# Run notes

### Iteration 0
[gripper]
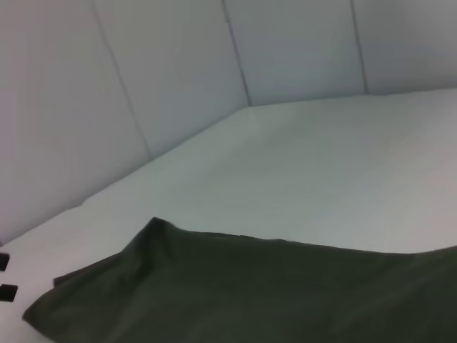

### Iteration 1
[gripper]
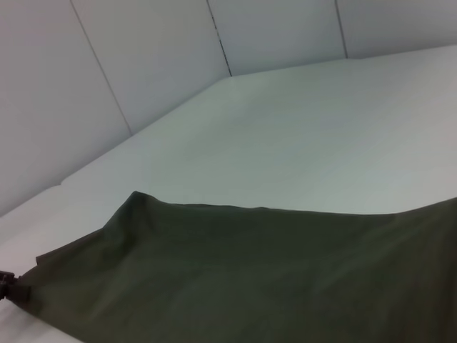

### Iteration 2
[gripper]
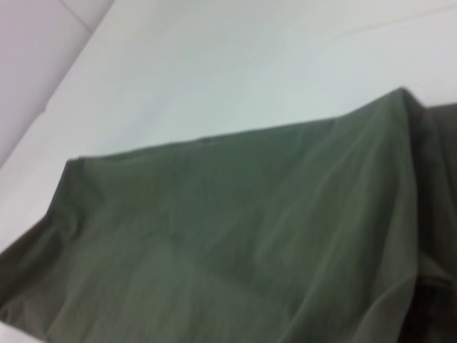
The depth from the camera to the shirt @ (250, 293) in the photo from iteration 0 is 454 millimetres.
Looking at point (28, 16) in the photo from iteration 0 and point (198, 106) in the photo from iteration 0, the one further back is point (198, 106) in the photo from iteration 0.
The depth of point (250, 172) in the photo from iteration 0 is 790 millimetres.
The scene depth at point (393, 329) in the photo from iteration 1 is 308 millimetres.
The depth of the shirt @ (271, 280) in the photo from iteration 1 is 405 millimetres.
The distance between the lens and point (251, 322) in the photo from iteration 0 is 412 millimetres.
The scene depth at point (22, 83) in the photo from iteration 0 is 856 millimetres.
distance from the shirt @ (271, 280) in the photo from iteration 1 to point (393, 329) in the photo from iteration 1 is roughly 124 millimetres
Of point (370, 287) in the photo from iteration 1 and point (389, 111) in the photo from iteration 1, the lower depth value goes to point (370, 287) in the photo from iteration 1.
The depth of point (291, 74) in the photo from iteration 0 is 1125 millimetres.
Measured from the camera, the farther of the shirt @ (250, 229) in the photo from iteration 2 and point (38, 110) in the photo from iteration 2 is point (38, 110) in the photo from iteration 2.
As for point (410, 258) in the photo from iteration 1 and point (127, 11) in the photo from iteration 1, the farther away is point (127, 11) in the photo from iteration 1.
